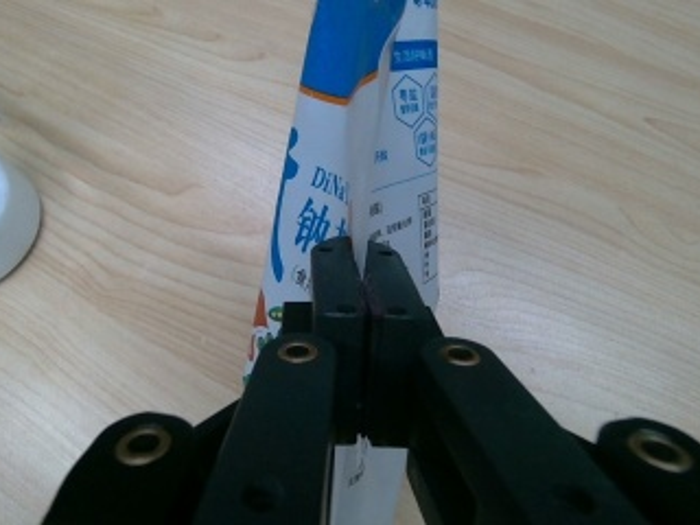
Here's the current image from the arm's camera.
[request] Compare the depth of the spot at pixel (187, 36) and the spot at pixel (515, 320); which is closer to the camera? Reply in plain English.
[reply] Measured from the camera, the closer of the spot at pixel (187, 36) and the spot at pixel (515, 320) is the spot at pixel (515, 320).
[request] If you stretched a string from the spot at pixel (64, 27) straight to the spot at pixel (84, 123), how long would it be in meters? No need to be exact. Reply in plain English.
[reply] The vector from the spot at pixel (64, 27) to the spot at pixel (84, 123) has a length of 0.08m.
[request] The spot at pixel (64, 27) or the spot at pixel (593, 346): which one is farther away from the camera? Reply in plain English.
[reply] Of the spot at pixel (64, 27) and the spot at pixel (593, 346), the one with the larger depth is the spot at pixel (64, 27).
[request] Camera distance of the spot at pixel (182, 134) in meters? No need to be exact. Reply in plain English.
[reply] The depth of the spot at pixel (182, 134) is 0.27m.
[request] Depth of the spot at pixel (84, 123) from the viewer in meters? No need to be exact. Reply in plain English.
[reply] The range from the camera to the spot at pixel (84, 123) is 0.27m.
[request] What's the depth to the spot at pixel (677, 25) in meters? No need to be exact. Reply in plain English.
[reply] The scene depth at the spot at pixel (677, 25) is 0.30m.
